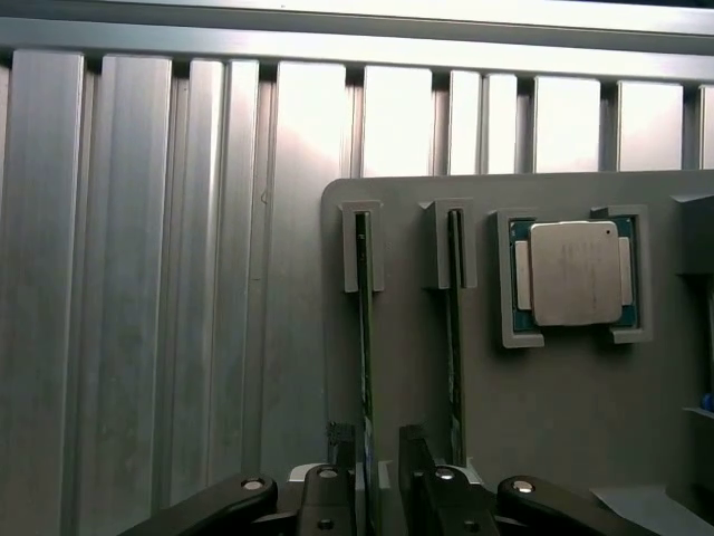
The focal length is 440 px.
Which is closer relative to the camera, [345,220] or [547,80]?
[345,220]

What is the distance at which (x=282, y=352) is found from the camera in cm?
19.7

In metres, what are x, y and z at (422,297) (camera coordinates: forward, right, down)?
(0.192, 0.029, 0.011)

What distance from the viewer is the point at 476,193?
19.4cm

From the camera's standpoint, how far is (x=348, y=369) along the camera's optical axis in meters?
0.193

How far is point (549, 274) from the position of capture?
0.179 metres

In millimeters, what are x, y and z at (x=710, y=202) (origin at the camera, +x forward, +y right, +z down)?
(181, 148, -29)

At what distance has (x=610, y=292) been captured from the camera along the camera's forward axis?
0.588 ft

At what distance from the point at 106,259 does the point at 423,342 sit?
0.147 meters

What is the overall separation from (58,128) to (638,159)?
0.269m

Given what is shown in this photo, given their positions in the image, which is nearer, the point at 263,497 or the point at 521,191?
the point at 263,497

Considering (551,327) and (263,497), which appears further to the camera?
(551,327)

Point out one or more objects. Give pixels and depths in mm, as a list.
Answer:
- grey holder plate [536,402]: 192 mm
- processor [573,275]: 179 mm
- ram [364,335]: 175 mm

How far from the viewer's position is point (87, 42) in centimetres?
20.0

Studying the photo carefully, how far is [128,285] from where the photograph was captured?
0.198 m

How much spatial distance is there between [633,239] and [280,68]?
0.173 metres

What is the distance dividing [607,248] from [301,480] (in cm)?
15.0

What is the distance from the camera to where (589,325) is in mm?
193
